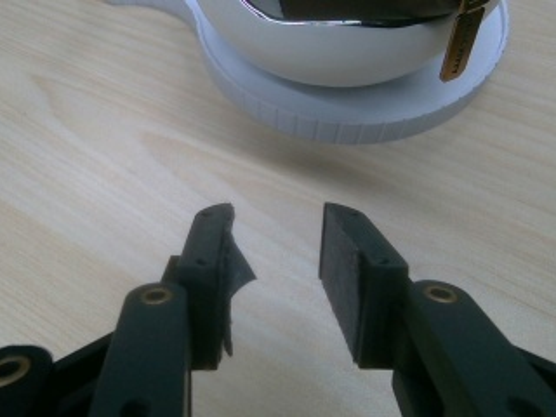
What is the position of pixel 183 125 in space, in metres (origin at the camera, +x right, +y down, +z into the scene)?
(-0.051, -0.044, 0.197)

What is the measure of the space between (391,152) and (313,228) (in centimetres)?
5.8

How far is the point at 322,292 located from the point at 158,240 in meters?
0.08

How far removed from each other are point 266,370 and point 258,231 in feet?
0.19

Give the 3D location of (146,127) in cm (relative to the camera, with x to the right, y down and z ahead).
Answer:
(-7.0, -4.3, 19.6)

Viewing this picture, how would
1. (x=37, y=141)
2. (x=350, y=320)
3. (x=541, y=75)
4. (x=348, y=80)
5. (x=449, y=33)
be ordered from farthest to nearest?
1. (x=541, y=75)
2. (x=37, y=141)
3. (x=348, y=80)
4. (x=449, y=33)
5. (x=350, y=320)

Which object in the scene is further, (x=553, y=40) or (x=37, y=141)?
(x=553, y=40)

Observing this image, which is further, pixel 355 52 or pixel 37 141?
pixel 37 141

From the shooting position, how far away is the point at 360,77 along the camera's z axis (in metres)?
0.16

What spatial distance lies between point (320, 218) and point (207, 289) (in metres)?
0.11

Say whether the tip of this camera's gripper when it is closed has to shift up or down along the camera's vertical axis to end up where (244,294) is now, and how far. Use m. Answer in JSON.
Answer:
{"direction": "down", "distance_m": 0.030}

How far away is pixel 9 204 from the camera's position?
175mm

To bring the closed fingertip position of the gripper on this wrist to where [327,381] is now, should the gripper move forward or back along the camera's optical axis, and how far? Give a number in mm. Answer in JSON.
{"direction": "forward", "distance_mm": 35}

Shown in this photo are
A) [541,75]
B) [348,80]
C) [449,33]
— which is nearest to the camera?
[449,33]

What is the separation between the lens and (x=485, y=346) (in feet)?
0.20

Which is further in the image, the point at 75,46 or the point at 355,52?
the point at 75,46

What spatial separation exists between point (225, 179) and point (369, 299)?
12.1 cm

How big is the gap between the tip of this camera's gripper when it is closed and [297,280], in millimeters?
58

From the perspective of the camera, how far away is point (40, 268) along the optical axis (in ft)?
0.53

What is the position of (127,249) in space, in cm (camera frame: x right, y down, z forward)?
(-6.9, 1.9, 16.7)

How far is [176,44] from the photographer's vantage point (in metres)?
0.22

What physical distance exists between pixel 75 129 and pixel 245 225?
10.9 cm

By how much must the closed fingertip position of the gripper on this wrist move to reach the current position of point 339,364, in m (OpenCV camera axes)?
(0.026, 0.054, 0.038)

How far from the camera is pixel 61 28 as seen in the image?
0.23 meters

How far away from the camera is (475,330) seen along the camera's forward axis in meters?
0.06

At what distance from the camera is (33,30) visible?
226mm

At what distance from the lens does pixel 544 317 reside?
161 mm
